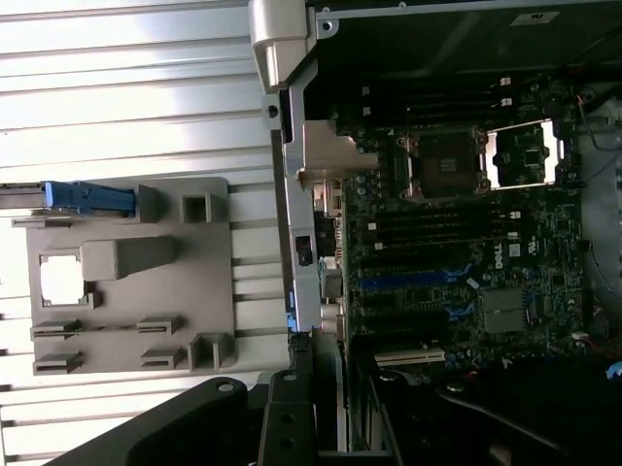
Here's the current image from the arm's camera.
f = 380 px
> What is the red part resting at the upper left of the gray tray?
That part is blue, not red.
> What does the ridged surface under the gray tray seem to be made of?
It seems to be made of shiny, silvery metal.
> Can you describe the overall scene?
An open computer chassis with a dark motherboard sits on the right, and a gray holder with molded slots lies on a ridged silvery surface to the left. Dark gripper fingers reach in from the bottom of the view.
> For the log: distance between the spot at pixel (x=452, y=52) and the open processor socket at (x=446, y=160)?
About 10.3 centimeters
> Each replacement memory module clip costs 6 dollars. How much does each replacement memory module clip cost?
6 dollars
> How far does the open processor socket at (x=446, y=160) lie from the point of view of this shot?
About 39.7 centimeters
